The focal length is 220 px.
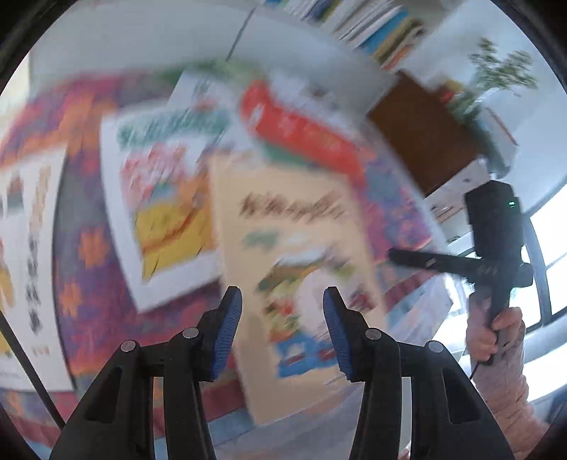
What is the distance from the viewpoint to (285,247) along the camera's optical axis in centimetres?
20.0

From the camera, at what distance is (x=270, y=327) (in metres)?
0.162

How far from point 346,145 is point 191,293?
36.7 centimetres

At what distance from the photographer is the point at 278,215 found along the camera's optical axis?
8.34 inches

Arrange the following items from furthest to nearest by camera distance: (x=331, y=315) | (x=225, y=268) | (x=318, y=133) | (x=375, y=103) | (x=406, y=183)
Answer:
(x=375, y=103)
(x=406, y=183)
(x=318, y=133)
(x=225, y=268)
(x=331, y=315)

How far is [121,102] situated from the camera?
0.197m

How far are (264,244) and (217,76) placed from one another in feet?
1.101

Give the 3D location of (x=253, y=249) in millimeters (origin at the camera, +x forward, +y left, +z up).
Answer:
(182, 23, -11)

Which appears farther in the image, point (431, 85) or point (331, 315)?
point (431, 85)

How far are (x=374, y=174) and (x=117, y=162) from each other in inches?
16.52

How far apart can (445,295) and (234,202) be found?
440 mm

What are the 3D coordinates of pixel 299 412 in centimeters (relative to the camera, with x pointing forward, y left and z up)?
(13.5, -1.6, -14.4)

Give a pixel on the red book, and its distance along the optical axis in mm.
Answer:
[301, 131], 312 mm

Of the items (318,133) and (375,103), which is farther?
(375,103)

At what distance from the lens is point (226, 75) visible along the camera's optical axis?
1.054ft

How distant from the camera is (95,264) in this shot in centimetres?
11.8

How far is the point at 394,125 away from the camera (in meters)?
0.573

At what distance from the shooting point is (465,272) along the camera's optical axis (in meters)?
0.134

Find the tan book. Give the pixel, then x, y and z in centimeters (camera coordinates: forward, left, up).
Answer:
[294, 248], at (20.5, -1.3, -1.1)
